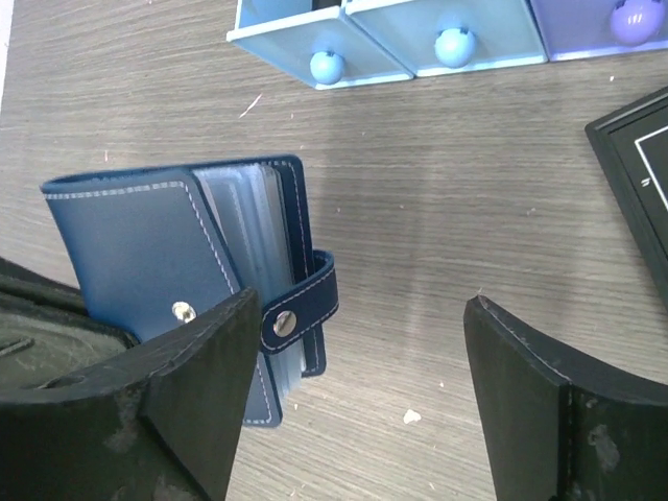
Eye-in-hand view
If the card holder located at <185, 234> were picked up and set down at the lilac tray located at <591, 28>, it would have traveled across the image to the right.
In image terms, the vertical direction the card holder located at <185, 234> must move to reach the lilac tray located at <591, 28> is up.
